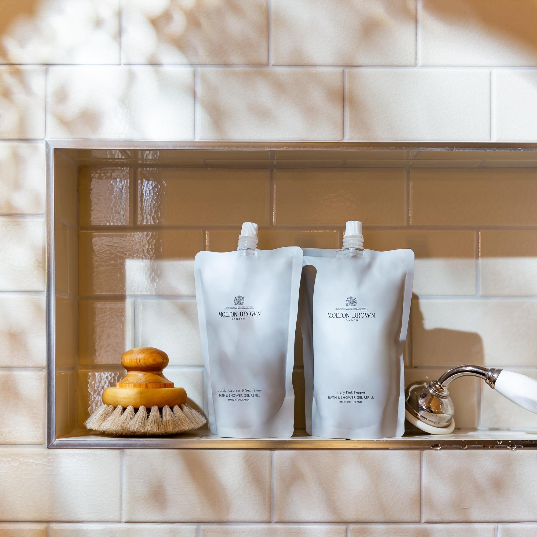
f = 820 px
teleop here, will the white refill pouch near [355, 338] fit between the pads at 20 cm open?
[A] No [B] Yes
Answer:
B
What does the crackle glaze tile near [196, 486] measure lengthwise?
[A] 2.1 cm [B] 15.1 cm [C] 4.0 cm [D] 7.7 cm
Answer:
B
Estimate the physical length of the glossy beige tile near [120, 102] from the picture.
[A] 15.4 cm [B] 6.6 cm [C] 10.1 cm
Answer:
A
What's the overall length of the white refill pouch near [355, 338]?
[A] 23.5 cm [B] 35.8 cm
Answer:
A
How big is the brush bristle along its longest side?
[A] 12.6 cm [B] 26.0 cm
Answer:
A
